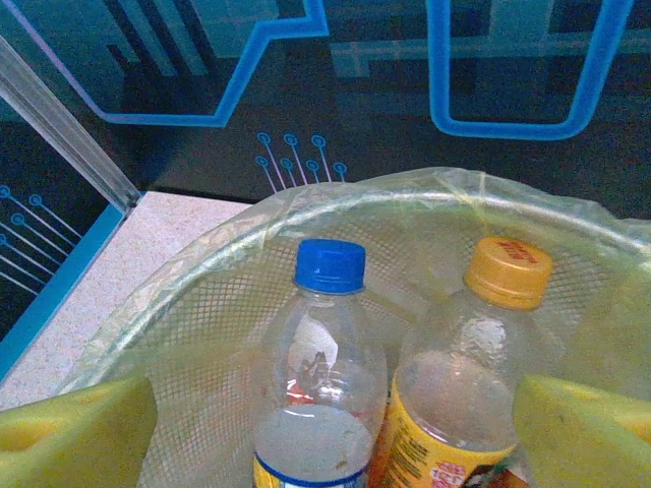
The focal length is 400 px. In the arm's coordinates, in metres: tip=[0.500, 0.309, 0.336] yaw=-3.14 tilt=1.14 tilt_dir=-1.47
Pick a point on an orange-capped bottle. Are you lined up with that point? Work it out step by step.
Orange-capped bottle: pixel (478, 375)
Spot straight below the gripper: (393, 482)
Gap right in the picture: about 0.045 m
Gap up in the picture: about 0.031 m
Picture right, in the arm's axes = (cos(yaw), sin(yaw)) = (cos(-3.14), sin(-3.14)) = (-1.000, -0.002)
Picture up, in the arm's axes = (-sin(yaw), cos(yaw)) = (0.002, -1.000)
Move = gap right * picture right + gap up * picture up = 0.045 * (-1.000, -0.002) + 0.031 * (0.002, -1.000) = (-0.045, -0.031) m
Goal = tip + move = (0.500, 0.309) + (-0.045, -0.031) = (0.455, 0.278) m
Distance to move = sqrt((-0.045)^2 + (-0.031)^2) = 0.055 m
Lined up (within 0.02 m)? 0.055 >= 0.02, so no
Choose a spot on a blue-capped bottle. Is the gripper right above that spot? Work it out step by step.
Blue-capped bottle: pixel (320, 356)
Spot straight below the gripper: (393, 482)
Gap right in the picture: about -0.018 m
Gap up in the picture: about 0.037 m
Picture right, in the arm's axes = (cos(yaw), sin(yaw)) = (cos(-3.14), sin(-3.14)) = (-1.000, -0.002)
Picture up, in the arm's axes = (-sin(yaw), cos(yaw)) = (0.002, -1.000)
Move = gap right * picture right + gap up * picture up = -0.018 * (-1.000, -0.002) + 0.037 * (0.002, -1.000) = (0.018, -0.037) m
Goal = tip + move = (0.500, 0.309) + (0.018, -0.037) = (0.518, 0.272) m
Distance to move = sqrt(0.018^2 + (-0.037)^2) = 0.041 m
Lined up (within 0.02 m)? 0.041 >= 0.02, so no
